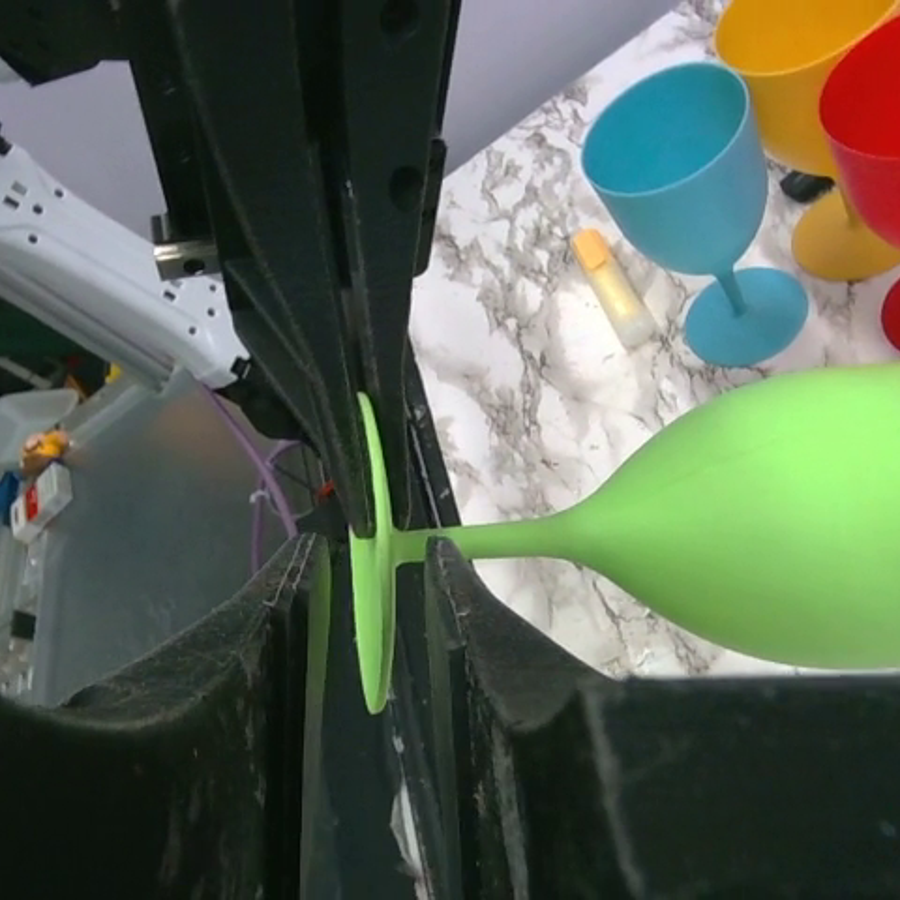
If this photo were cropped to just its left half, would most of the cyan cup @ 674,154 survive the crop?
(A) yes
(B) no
(B) no

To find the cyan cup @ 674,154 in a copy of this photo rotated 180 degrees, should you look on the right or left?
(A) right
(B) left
(B) left

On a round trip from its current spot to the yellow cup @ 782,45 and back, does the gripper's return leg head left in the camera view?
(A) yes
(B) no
(A) yes

